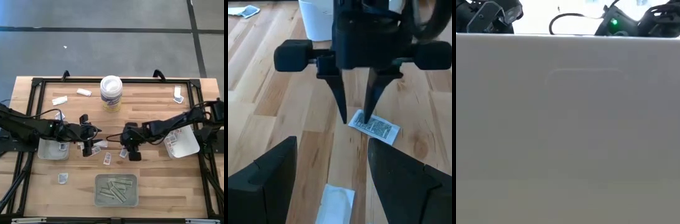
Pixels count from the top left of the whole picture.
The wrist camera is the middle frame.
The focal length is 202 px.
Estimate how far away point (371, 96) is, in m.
0.240
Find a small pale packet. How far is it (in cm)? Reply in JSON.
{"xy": [335, 202], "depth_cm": 22.0}
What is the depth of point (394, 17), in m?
0.160
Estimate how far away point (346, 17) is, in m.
0.168
